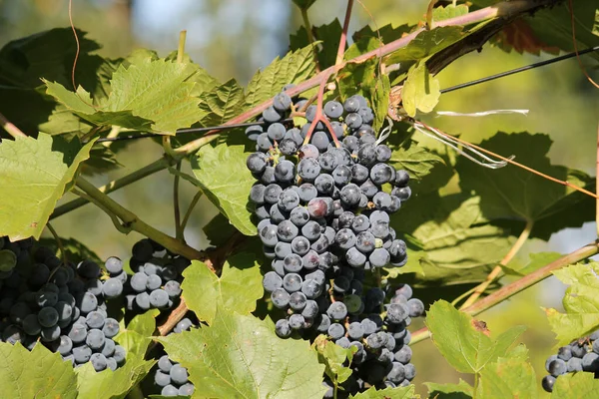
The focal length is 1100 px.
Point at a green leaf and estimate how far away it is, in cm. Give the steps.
Location: (527, 186)
Endpoints: (460, 157), (594, 216)
Apparent span = √((594 − 460)² + (216 − 157)²) = 146 px
True span ≈ 11.9 cm
Distance from the camera = focal length × true span / apparent span = 1100 × 11.9 / 146 = 89.7 cm
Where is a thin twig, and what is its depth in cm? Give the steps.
Location: (501, 263)
Endpoints: (460, 309), (533, 220)
Apparent span = √((533 − 460)² + (309 − 220)²) = 115 px
True span ≈ 9.0 cm
Distance from the camera = focal length × true span / apparent span = 1100 × 9.0 / 115 = 86.1 cm
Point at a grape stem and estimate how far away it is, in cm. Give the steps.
Location: (137, 221)
Endpoints: (76, 183), (199, 258)
Apparent span = √((199 − 76)² + (258 − 183)²) = 144 px
True span ≈ 9.6 cm
Distance from the camera = focal length × true span / apparent span = 1100 × 9.6 / 144 = 73.3 cm
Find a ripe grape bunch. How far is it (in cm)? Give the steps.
Location: (332, 232)
Endpoints: (299, 101), (371, 382)
Apparent span = √((371 − 299)² + (382 − 101)²) = 290 px
True span ≈ 18.1 cm
Distance from the camera = focal length × true span / apparent span = 1100 × 18.1 / 290 = 68.7 cm
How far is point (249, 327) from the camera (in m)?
0.678
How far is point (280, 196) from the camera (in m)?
0.681
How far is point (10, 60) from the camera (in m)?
0.878
